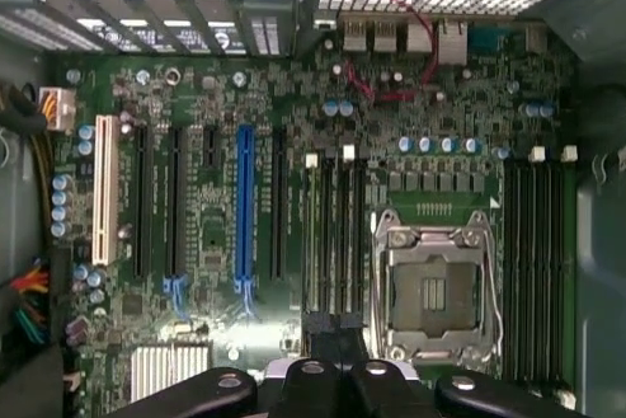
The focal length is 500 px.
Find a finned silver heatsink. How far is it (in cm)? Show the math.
Location: (168, 371)
Opposite edges: (131, 374), (212, 360)
Span in the image = √((212 - 131)² + (374 - 360)²) = 82 px
Actual span ≈ 4.7 cm
Distance from the camera = focal length × actual span / span in the image = 500 × 4.7 / 82 = 28.7 cm
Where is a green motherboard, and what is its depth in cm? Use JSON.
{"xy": [210, 212], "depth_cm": 30.3}
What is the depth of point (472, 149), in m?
0.303
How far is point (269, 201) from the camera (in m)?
0.304
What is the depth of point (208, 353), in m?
0.297
